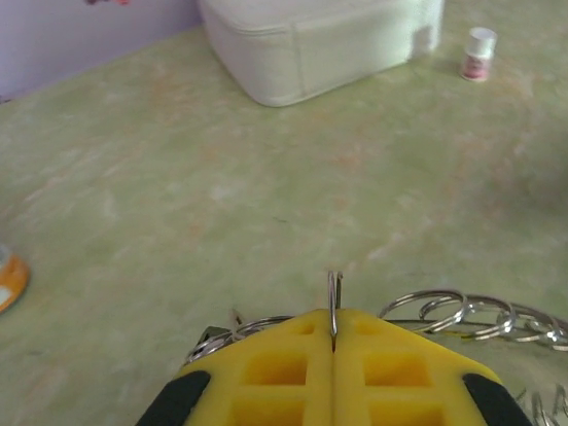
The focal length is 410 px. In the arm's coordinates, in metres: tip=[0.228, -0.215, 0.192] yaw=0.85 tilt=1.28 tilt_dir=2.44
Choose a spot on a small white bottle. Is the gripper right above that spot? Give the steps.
Small white bottle: pixel (478, 52)
Spot straight below the gripper: below the picture
Gap right in the picture ≈ 0.142 m
Gap up in the picture ≈ 0.351 m
Picture right, in the arm's axes = (cos(yaw), sin(yaw)) = (cos(0.85), sin(0.85)) = (0.660, 0.751)
Picture up, in the arm's axes = (-sin(yaw), cos(yaw)) = (-0.751, 0.660)
Move = gap right * picture right + gap up * picture up = 0.142 * (0.660, 0.751) + 0.351 * (-0.751, 0.660) = (-0.170, 0.338) m
New position = tip + move = (0.228, -0.215) + (-0.170, 0.338) = (0.058, 0.123) m
Length of the move = sqrt((-0.170)^2 + 0.338^2) = 0.378 m
Lined up (within 0.02 m)? 0.378 >= 0.02, so no
